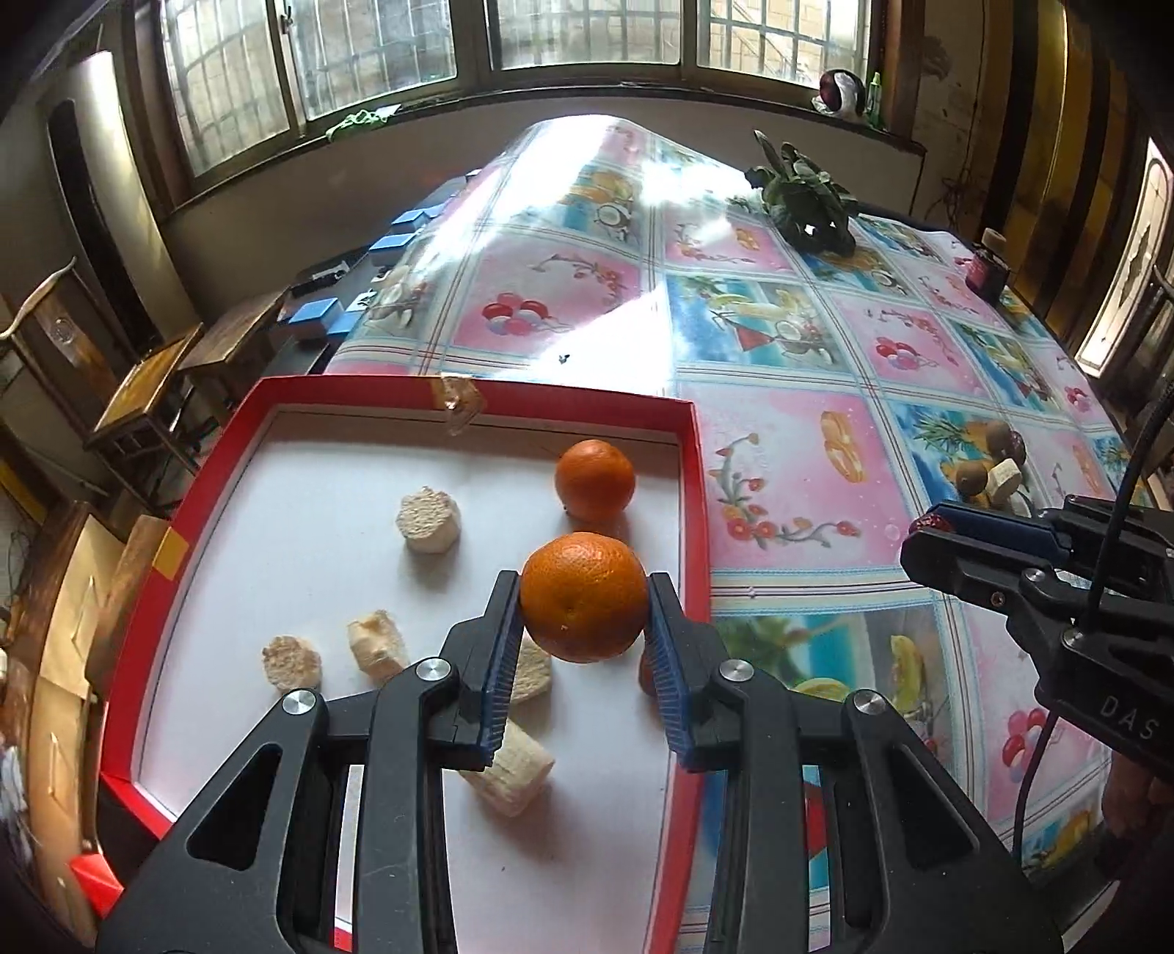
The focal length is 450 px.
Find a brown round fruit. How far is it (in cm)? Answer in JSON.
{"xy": [585, 588], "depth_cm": 10.4}
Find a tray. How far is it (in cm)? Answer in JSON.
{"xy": [283, 538], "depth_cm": 19.4}
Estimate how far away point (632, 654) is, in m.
0.166
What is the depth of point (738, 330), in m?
0.299
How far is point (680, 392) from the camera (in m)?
0.261
